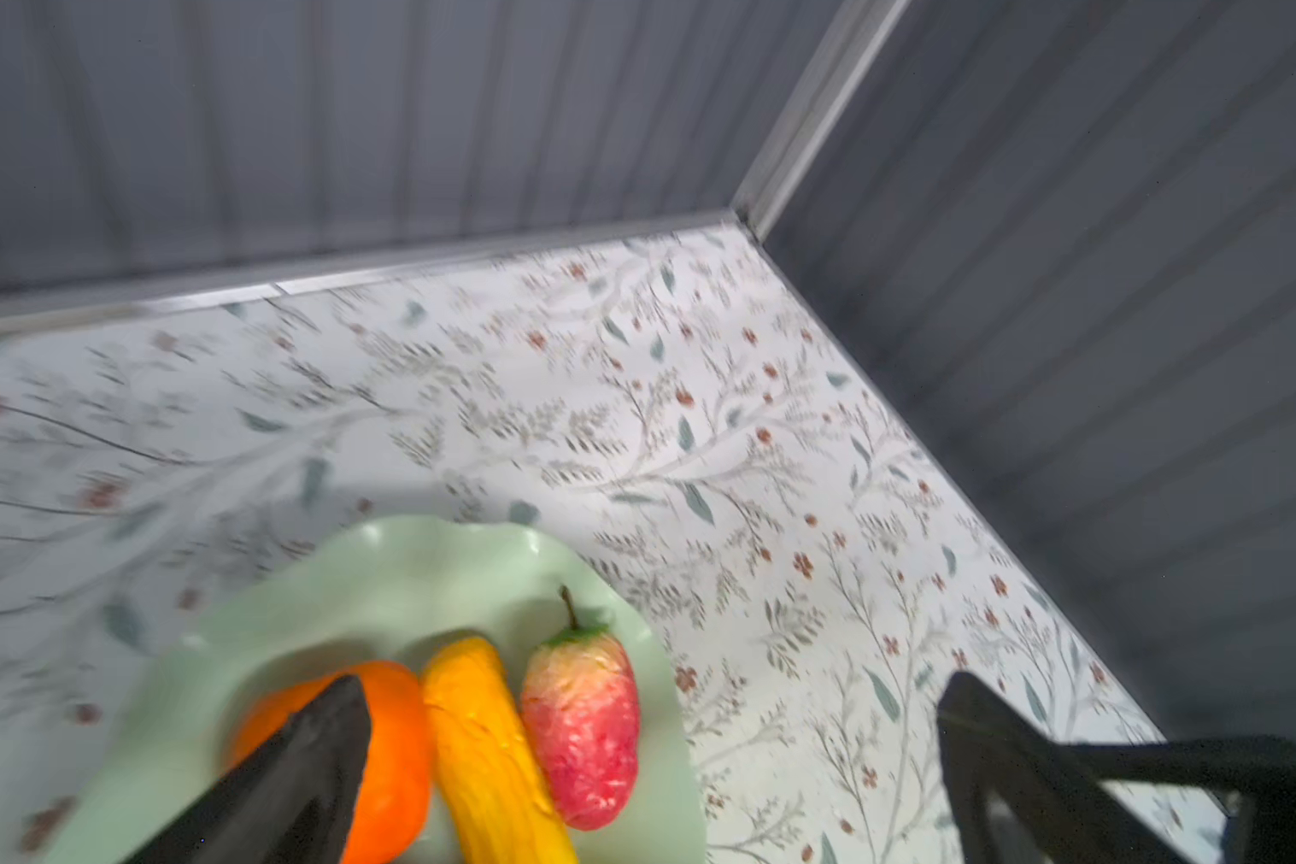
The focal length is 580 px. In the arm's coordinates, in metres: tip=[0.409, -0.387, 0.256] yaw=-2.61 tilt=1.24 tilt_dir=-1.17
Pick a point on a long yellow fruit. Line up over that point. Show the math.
Long yellow fruit: pixel (510, 828)
Spot straight below the gripper: (463, 857)
Offset right in the picture ~ 0.015 m
Offset up in the picture ~ 0.008 m
Picture right, in the arm's axes = (cos(yaw), sin(yaw)) = (cos(-2.61), sin(-2.61)) = (-0.862, -0.507)
Picture up, in the arm's axes = (-sin(yaw), cos(yaw)) = (0.507, -0.862)
Move = offset right * picture right + offset up * picture up = 0.015 * (-0.862, -0.507) + 0.008 * (0.507, -0.862) = (-0.009, -0.015) m
Goal = tip + move = (0.409, -0.387) + (-0.009, -0.015) = (0.400, -0.402) m
Distance to move = sqrt((-0.009)**2 + (-0.015)**2) = 0.017 m
Lined up before moving (within 0.02 m)? 0.017 < 0.02, so yes
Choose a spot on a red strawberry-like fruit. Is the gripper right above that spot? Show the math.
Red strawberry-like fruit: pixel (578, 700)
Spot straight below the gripper: (463, 857)
Offset right in the picture ~ 0.030 m
Offset up in the picture ~ 0.045 m
Picture right, in the arm's axes = (cos(yaw), sin(yaw)) = (cos(-2.61), sin(-2.61)) = (-0.862, -0.507)
Picture up, in the arm's axes = (-sin(yaw), cos(yaw)) = (0.507, -0.862)
Move = offset right * picture right + offset up * picture up = 0.030 * (-0.862, -0.507) + 0.045 * (0.507, -0.862) = (-0.003, -0.054) m
Goal = tip + move = (0.409, -0.387) + (-0.003, -0.054) = (0.406, -0.441) m
Distance to move = sqrt((-0.003)**2 + (-0.054)**2) = 0.054 m
Lined up (within 0.02 m)? 0.054 >= 0.02, so no
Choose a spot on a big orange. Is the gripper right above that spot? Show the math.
Big orange: pixel (390, 807)
Spot straight below the gripper: (463, 857)
Offset right in the picture ~ -0.033 m
Offset up in the picture ~ 0.010 m
Picture right, in the arm's axes = (cos(yaw), sin(yaw)) = (cos(-2.61), sin(-2.61)) = (-0.862, -0.507)
Picture up, in the arm's axes = (-sin(yaw), cos(yaw)) = (0.507, -0.862)
Move = offset right * picture right + offset up * picture up = -0.033 * (-0.862, -0.507) + 0.010 * (0.507, -0.862) = (0.034, 0.008) m
Goal = tip + move = (0.409, -0.387) + (0.034, 0.008) = (0.443, -0.379) m
Distance to move = sqrt(0.034**2 + 0.008**2) = 0.035 m
Lined up (within 0.02 m)? 0.035 >= 0.02, so no
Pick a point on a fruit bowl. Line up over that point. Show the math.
Fruit bowl: pixel (407, 582)
Spot straight below the gripper: (463, 857)
Offset right in the picture ~ -0.048 m
Offset up in the picture ~ 0.093 m
Picture right, in the arm's axes = (cos(yaw), sin(yaw)) = (cos(-2.61), sin(-2.61)) = (-0.862, -0.507)
Picture up, in the arm's axes = (-sin(yaw), cos(yaw)) = (0.507, -0.862)
Move = offset right * picture right + offset up * picture up = -0.048 * (-0.862, -0.507) + 0.093 * (0.507, -0.862) = (0.089, -0.056) m
Goal = tip + move = (0.409, -0.387) + (0.089, -0.056) = (0.498, -0.443) m
Distance to move = sqrt(0.089**2 + (-0.056)**2) = 0.105 m
Lined up before moving (within 0.02 m)? 0.105 >= 0.02, so no
